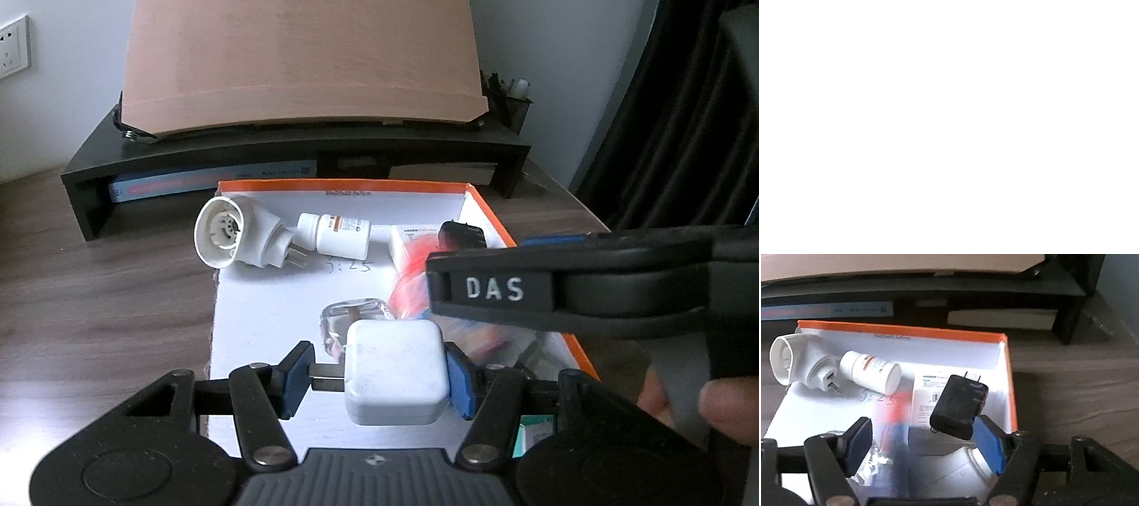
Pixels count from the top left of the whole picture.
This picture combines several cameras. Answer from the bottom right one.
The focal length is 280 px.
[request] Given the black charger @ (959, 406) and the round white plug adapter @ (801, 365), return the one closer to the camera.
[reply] black charger
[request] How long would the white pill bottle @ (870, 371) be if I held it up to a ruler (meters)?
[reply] 0.062
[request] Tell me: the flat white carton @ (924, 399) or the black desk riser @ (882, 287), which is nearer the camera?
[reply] flat white carton
